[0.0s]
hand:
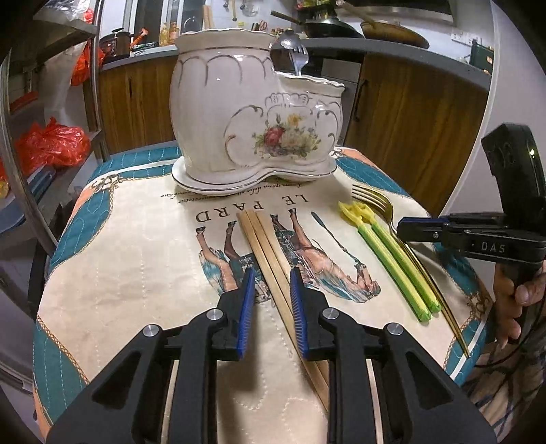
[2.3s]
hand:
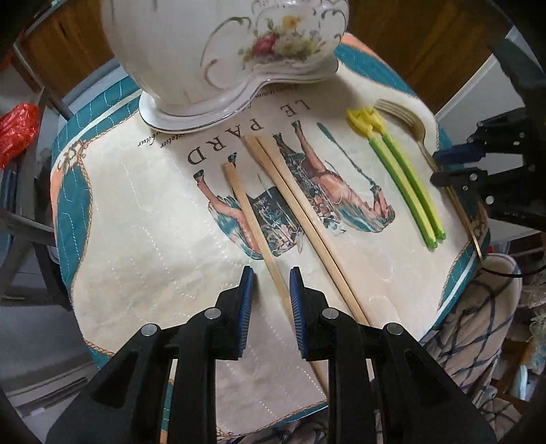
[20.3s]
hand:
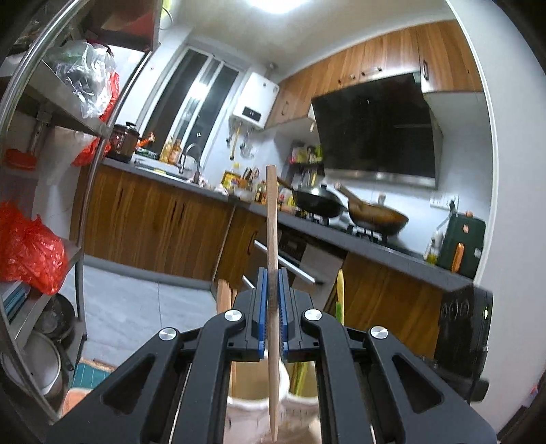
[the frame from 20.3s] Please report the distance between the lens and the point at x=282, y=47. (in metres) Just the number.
1.585
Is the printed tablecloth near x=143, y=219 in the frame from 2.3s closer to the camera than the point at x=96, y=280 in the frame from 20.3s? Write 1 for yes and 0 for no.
1
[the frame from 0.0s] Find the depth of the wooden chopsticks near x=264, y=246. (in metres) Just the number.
0.158
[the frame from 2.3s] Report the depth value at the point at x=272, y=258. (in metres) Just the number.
0.129
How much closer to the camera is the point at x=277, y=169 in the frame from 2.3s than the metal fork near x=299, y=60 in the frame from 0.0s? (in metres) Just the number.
0.050
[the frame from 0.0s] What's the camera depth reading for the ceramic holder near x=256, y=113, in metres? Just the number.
0.142
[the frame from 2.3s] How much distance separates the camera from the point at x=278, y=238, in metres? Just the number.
0.132
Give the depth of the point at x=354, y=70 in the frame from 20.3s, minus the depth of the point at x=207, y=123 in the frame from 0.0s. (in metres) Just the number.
0.909
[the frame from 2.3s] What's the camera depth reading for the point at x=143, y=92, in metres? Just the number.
0.128
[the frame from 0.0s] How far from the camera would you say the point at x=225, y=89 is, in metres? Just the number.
0.121
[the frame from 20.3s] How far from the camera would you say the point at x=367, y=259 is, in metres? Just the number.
0.598
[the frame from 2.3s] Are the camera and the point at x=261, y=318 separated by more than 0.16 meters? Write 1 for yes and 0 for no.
0
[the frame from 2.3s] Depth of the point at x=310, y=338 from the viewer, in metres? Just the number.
0.068
